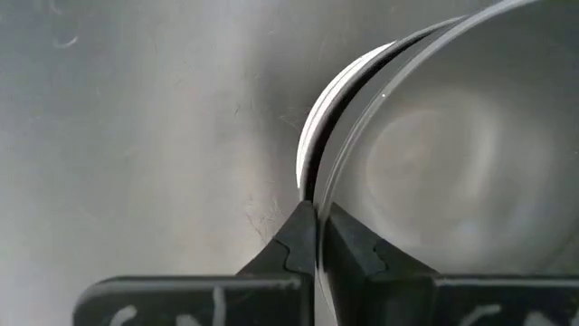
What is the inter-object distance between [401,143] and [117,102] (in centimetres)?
21.5

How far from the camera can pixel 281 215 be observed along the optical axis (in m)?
0.265

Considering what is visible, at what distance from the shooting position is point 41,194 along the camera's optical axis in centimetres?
24.7

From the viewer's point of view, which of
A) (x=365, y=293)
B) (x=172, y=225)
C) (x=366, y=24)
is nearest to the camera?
(x=365, y=293)

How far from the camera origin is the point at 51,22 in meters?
0.212

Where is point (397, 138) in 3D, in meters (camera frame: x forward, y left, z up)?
(0.143, -0.052, 0.014)

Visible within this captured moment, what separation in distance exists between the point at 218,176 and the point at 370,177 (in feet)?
0.484

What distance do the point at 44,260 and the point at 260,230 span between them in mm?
197

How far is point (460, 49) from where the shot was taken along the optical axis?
4.51 inches

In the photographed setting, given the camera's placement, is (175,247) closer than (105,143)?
No

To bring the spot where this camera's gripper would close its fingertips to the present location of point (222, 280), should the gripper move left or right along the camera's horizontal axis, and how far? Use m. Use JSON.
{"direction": "left", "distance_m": 0.018}

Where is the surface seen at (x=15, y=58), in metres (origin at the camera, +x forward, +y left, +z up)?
(0.217, 0.207, 0.081)

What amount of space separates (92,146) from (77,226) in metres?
0.077

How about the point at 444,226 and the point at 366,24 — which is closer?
the point at 444,226

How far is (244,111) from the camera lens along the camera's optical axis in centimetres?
23.8

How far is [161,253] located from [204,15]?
20.6cm

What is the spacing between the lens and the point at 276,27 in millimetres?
223

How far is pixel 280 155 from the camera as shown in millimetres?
250

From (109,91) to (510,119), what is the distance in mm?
265

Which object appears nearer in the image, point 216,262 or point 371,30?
point 371,30

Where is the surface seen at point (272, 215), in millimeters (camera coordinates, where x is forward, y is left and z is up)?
(265, 17, -45)

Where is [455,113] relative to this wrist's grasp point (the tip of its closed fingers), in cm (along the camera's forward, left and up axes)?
(2.8, -6.7, 4.4)

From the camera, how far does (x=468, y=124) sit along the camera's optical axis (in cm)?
14.0

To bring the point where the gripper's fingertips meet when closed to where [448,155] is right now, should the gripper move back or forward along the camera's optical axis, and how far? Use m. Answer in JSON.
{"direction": "forward", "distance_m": 0.037}

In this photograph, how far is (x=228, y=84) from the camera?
0.232 meters

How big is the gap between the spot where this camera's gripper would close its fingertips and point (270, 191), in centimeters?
15.2

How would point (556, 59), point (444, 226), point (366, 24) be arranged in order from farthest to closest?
point (366, 24)
point (444, 226)
point (556, 59)
